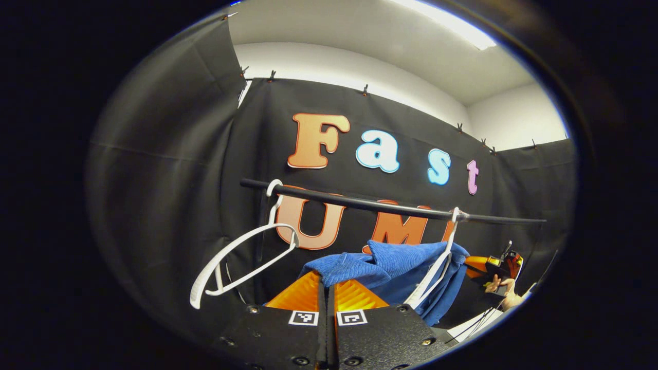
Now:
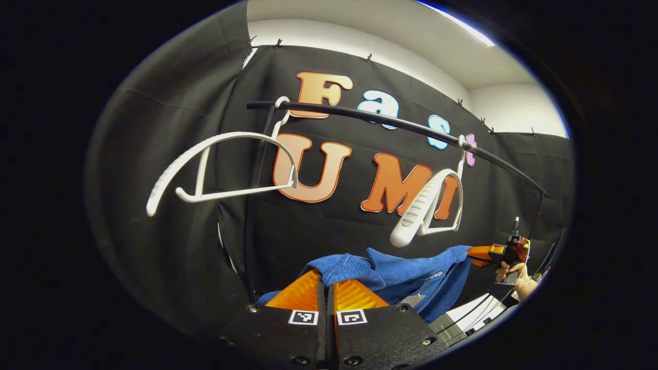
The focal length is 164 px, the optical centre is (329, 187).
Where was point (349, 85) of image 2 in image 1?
[347, 127]
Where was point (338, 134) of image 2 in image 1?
[337, 184]
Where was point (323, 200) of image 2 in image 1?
[325, 247]
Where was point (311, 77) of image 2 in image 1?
[307, 120]
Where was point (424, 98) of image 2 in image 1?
[423, 130]
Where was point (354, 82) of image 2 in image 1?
[352, 123]
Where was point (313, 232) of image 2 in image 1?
hidden
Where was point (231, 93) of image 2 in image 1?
[229, 138]
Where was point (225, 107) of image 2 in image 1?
[224, 153]
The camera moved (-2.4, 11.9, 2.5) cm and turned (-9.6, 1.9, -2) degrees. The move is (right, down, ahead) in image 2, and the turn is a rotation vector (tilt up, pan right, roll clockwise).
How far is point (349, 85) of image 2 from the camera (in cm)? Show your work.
Same point in image 1: (347, 127)
Lens distortion: too large to triangulate
Estimated depth ~ 64.1 cm
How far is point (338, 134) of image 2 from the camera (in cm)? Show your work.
Same point in image 1: (337, 184)
Lens distortion: too large to triangulate
Estimated depth ~ 65.3 cm
